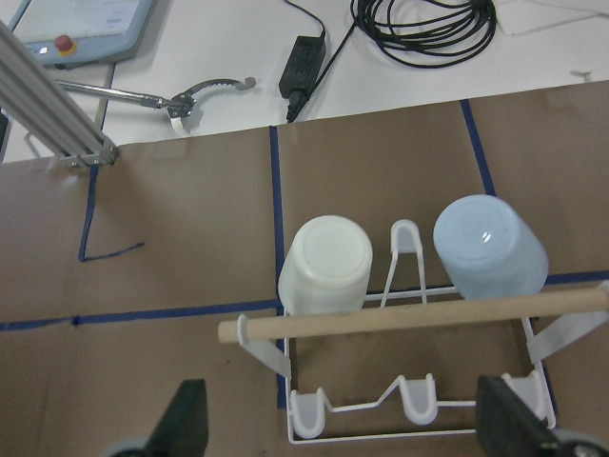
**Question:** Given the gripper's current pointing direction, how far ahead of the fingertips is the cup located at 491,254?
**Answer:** Projected onto the approach axis, the distance from the fingertips to the cup located at 491,254 comes to 5.9 inches.

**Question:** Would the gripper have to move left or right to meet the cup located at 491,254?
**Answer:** With respect to the fingers, the cup located at 491,254 is located on the right.

